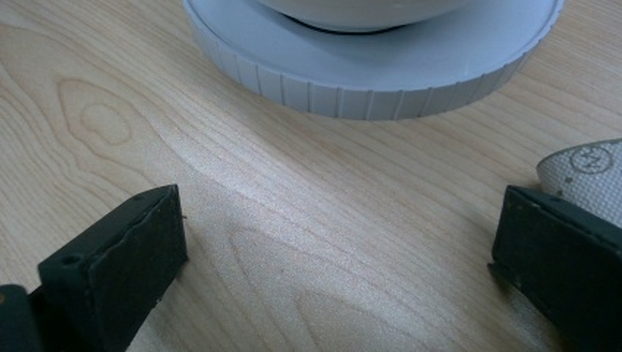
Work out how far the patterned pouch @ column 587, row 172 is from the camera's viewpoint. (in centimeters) 8.4 cm
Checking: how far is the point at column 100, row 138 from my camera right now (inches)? 4.5 in
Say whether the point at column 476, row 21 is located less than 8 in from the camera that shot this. yes
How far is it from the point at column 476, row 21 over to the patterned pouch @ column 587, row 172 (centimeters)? 7.0 cm
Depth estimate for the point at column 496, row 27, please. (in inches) 4.7 in
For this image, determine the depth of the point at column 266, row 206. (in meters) 0.102 m
